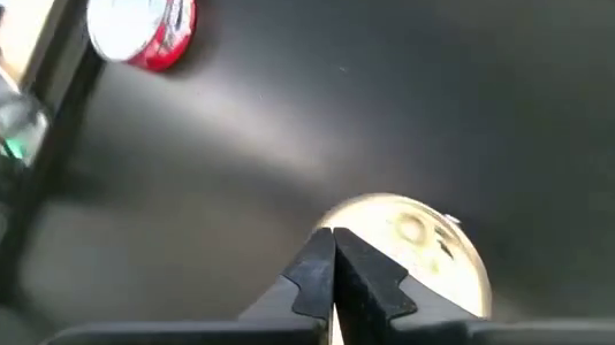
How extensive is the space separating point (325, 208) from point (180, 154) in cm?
13.1

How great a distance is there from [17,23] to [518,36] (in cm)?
47.8

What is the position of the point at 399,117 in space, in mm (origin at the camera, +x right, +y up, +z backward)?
(55, 33, -226)

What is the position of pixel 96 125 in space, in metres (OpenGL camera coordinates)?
(-0.196, 0.043, -0.341)

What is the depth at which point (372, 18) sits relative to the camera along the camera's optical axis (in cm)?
23.8

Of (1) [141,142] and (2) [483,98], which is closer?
(2) [483,98]

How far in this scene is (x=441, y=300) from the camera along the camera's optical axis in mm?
64

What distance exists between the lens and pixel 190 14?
294 millimetres

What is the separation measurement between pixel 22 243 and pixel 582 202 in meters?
0.476

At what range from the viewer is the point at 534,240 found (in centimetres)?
19.2

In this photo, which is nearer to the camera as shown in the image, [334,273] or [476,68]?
[334,273]

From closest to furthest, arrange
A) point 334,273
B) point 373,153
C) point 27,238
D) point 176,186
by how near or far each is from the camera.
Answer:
1. point 334,273
2. point 373,153
3. point 176,186
4. point 27,238

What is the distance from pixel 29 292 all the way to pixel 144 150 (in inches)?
8.27

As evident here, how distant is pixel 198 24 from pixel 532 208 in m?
0.266

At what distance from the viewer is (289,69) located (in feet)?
0.852

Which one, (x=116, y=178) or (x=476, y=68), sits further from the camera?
(x=116, y=178)

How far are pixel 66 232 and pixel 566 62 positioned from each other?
1.349 ft

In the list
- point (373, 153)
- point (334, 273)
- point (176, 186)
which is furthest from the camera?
point (176, 186)

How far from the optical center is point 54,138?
35.7 cm

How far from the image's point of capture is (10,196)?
1.151 feet

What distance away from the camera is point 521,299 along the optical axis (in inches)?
7.58

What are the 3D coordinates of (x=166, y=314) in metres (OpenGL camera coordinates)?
(-0.112, -0.113, -0.291)

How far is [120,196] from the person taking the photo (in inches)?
12.64
